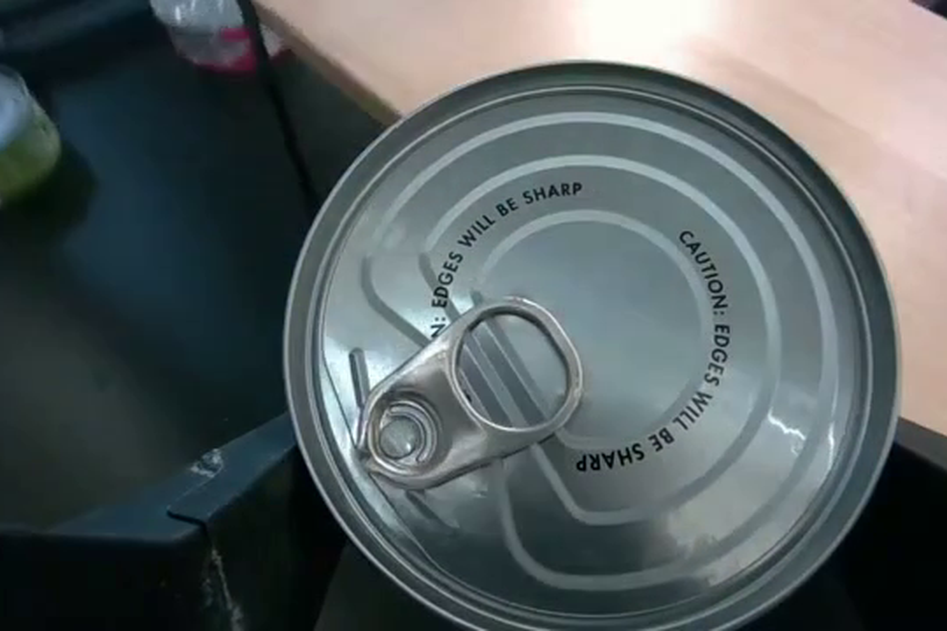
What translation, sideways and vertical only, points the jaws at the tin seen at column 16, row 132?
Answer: 30.0 cm left and 3.9 cm up
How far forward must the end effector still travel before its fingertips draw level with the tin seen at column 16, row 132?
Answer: 23.5 cm
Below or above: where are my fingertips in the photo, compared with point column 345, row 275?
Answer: below
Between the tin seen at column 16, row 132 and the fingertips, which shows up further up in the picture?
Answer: the tin seen at column 16, row 132
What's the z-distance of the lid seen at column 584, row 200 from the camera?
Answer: 9.0 cm
